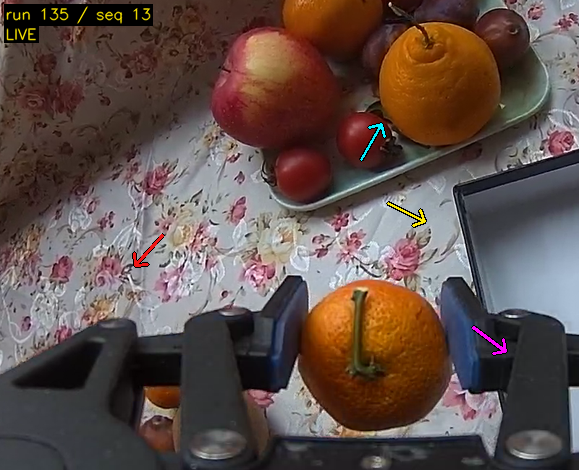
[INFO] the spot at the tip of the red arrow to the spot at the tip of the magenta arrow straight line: 12.6 in
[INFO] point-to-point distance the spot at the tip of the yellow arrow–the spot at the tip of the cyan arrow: 2.4 in
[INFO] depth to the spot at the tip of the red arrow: 14.7 in
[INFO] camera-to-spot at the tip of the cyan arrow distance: 11.7 in
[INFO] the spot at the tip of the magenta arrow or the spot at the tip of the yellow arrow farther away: the spot at the tip of the yellow arrow
